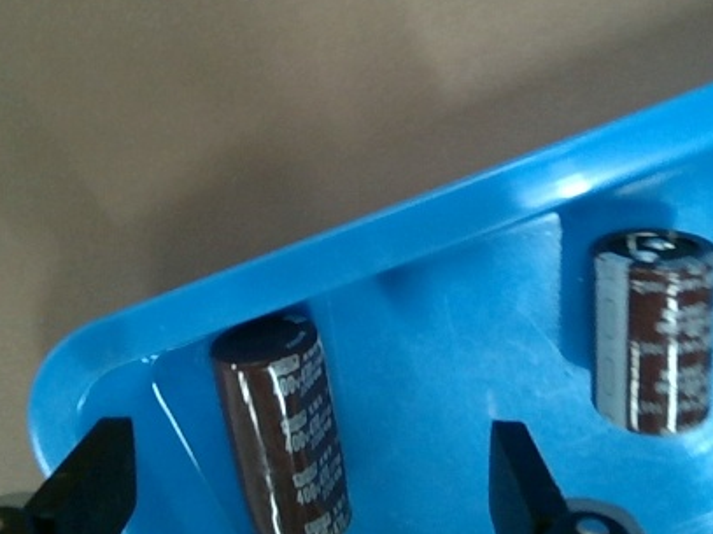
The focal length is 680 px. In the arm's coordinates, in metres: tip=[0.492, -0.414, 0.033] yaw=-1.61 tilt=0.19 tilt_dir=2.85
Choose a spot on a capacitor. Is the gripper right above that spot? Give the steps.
Capacitor: at (268, 361)
Where the gripper would land: (318, 420)
Offset right in the picture: about -0.011 m
Offset up in the picture: about 0.022 m
Picture right, in the arm's axes = (cos(yaw), sin(yaw)) = (cos(-1.61), sin(-1.61)) = (-0.039, -0.999)
Picture up, in the arm's axes = (-sin(yaw), cos(yaw)) = (0.999, -0.039)
Move = offset right * picture right + offset up * picture up = -0.011 * (-0.039, -0.999) + 0.022 * (0.999, -0.039) = (0.022, 0.010) m
Goal = tip + move = (0.492, -0.414) + (0.022, 0.010) = (0.514, -0.404) m
Length of the move = sqrt(0.022^2 + 0.010^2) = 0.024 m
Lined up (within 0.02 m)? 0.024 >= 0.02, so no
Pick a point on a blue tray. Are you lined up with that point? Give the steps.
Blue tray: at (444, 300)
Where the gripper would land: (318, 420)
Offset right in the picture: about 0.035 m
Offset up in the picture: about 0.026 m
Picture right, in the arm's axes = (cos(yaw), sin(yaw)) = (cos(-1.61), sin(-1.61)) = (-0.039, -0.999)
Picture up, in the arm's axes = (-sin(yaw), cos(yaw)) = (0.999, -0.039)
Move = offset right * picture right + offset up * picture up = 0.035 * (-0.039, -0.999) + 0.026 * (0.999, -0.039) = (0.025, -0.036) m
Goal = tip + move = (0.492, -0.414) + (0.025, -0.036) = (0.517, -0.450) m
Length of the move = sqrt(0.025^2 + (-0.036)^2) = 0.044 m
Lined up (within 0.02 m)? 0.044 >= 0.02, so no
